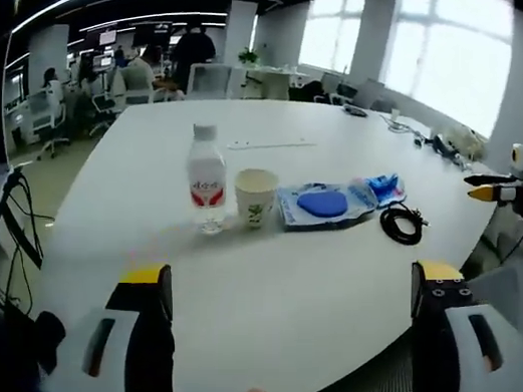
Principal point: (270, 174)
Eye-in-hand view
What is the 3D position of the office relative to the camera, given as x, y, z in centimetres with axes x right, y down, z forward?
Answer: [-189.2, -113.6, 174.8]
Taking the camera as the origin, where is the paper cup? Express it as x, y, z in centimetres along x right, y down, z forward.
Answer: [-4.3, 3.3, 31.2]
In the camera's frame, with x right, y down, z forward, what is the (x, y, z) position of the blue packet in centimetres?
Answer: [24.0, 2.5, 48.9]
